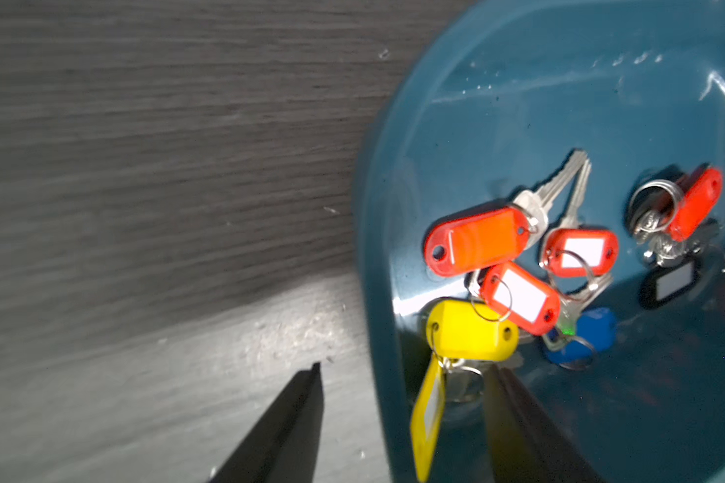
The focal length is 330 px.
Could you work out how far sideways the hand has to go to line up with the storage box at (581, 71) in cm?

8.2 cm to the right

Could you work out how far sideways the hand has to go to line up with the keys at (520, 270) in cm?

5.5 cm to the right

How big a vertical shift, in the gripper's own frame, aims the gripper at the storage box in cm?

7.2 cm up

